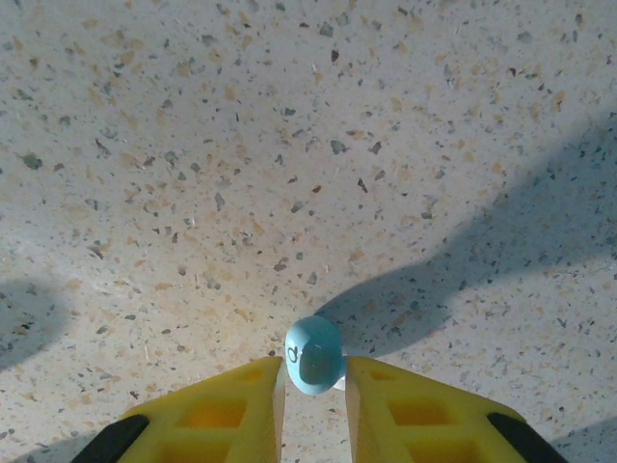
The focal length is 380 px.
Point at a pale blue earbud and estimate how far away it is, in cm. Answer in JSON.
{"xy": [315, 362], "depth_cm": 9.5}
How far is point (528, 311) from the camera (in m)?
0.121
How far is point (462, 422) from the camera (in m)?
0.061
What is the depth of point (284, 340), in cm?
10.9
